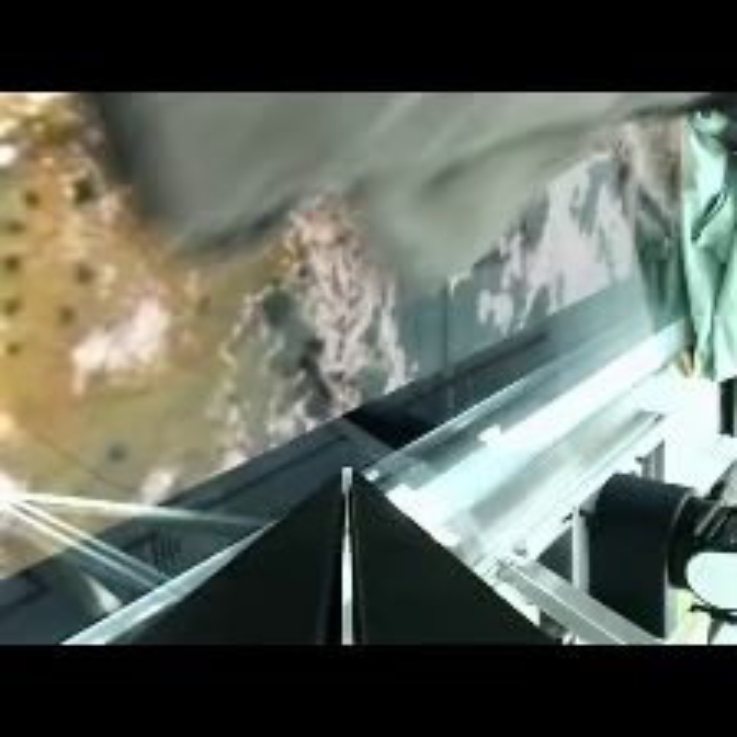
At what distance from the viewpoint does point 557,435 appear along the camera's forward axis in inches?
27.38

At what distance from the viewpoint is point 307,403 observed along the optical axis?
0.452 meters

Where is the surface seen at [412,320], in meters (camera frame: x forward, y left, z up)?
(0.516, -0.045, 0.039)

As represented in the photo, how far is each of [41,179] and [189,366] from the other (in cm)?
11.1

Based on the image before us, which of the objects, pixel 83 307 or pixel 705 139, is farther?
pixel 705 139

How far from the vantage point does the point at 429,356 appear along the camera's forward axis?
0.537 metres

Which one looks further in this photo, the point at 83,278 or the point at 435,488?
the point at 435,488

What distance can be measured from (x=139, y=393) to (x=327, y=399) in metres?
0.131

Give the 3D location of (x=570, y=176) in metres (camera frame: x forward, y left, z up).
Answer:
(0.643, -0.185, 0.167)

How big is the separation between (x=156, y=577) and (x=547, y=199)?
0.419 meters

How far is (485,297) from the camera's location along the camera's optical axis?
1.896 ft

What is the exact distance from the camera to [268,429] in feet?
1.417

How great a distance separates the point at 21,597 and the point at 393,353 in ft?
0.859

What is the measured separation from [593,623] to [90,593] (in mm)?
338

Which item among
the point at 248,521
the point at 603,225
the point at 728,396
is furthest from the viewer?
the point at 728,396

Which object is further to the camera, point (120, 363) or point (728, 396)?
point (728, 396)

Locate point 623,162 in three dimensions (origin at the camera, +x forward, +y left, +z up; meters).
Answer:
(0.712, -0.252, 0.197)

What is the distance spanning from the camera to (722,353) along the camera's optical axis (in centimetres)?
90.3

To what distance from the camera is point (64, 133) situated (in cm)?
31.6

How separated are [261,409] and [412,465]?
0.158m

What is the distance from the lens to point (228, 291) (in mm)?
394

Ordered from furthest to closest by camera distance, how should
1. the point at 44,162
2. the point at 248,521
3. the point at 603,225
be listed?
the point at 603,225, the point at 248,521, the point at 44,162

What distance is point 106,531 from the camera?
14.45 inches
